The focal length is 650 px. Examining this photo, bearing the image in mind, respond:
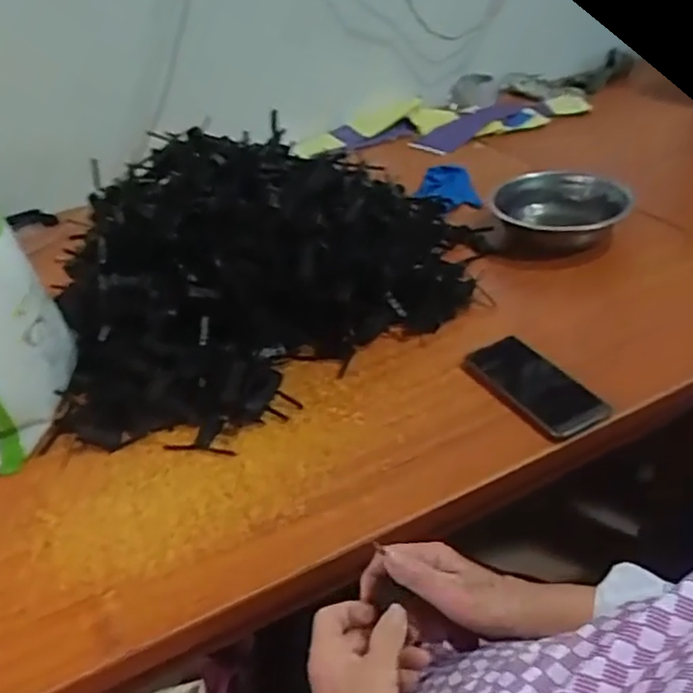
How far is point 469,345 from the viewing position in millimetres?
773

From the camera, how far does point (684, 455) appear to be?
1.158 m

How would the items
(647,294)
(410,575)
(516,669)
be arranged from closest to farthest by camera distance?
(516,669) → (410,575) → (647,294)

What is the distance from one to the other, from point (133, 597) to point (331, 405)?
11.12 inches

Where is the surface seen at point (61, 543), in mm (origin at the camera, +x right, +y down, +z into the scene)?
(-269, 186, 613)

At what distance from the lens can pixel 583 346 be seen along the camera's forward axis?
0.765 m

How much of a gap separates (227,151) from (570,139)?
77.8 cm

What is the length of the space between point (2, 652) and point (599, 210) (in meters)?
0.917

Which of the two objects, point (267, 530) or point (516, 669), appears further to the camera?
point (267, 530)

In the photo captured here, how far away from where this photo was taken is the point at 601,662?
31.3 centimetres

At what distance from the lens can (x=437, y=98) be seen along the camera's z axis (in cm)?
140.3

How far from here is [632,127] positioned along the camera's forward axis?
1304 millimetres

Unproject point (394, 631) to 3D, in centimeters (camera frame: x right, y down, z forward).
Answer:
(3.4, 20.2, 46.0)

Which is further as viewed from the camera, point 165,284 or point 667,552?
point 667,552

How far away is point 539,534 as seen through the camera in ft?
3.802

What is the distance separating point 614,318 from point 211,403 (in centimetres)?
48.4

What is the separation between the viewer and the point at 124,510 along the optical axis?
0.644 meters

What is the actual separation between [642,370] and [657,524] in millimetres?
541

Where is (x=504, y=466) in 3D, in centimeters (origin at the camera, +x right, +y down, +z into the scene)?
(15.4, 11.7, 63.3)

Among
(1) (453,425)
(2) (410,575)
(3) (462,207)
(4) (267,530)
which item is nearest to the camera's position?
(2) (410,575)

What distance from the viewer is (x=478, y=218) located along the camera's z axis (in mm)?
1014

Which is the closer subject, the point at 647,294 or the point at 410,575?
the point at 410,575

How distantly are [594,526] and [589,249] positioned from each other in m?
0.533
